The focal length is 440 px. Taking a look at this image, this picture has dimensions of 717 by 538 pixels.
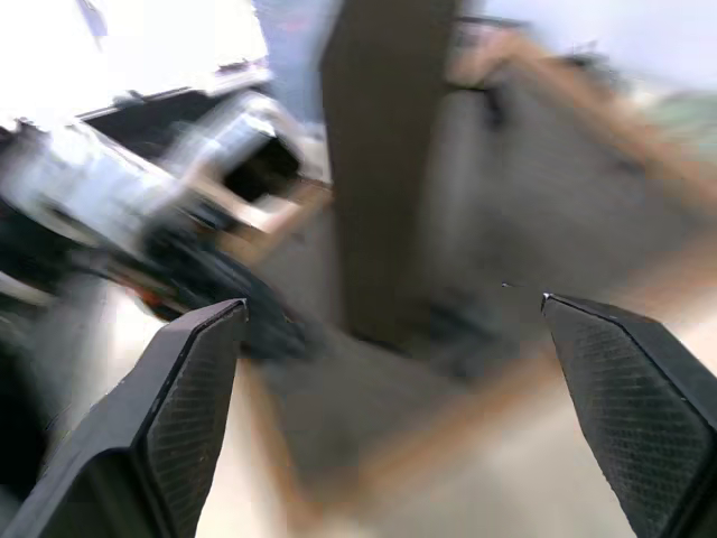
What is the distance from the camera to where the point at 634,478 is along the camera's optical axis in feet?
0.231

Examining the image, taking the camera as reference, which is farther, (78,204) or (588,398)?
(78,204)

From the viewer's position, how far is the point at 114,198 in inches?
7.78

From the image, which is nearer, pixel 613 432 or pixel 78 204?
pixel 613 432

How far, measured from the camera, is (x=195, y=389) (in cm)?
7.2

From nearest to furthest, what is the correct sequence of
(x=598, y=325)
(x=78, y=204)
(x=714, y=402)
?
(x=714, y=402) → (x=598, y=325) → (x=78, y=204)

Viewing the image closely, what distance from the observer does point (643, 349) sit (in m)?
0.070

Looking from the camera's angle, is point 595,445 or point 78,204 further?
point 78,204

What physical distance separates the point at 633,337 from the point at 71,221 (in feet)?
0.749

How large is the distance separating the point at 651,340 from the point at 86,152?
22.6 cm

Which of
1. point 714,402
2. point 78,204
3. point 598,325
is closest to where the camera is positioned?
point 714,402

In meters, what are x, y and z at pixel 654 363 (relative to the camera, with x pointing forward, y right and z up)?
(0.067, 0.046, -0.015)

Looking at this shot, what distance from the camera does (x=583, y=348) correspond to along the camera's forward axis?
0.088 metres

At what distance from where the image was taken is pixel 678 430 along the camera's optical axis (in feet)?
0.201

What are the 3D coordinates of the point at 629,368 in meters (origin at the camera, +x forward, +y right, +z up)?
(0.072, 0.046, -0.016)

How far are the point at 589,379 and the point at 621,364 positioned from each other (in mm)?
12

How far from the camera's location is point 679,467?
0.061m

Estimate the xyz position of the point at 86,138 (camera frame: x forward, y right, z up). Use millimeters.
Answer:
(208, -126, 62)

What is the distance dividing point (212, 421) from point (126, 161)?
16.5 cm

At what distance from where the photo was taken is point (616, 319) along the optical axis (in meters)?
0.077

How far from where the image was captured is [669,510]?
6.3 cm

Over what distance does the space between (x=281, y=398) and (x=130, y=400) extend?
0.201 m
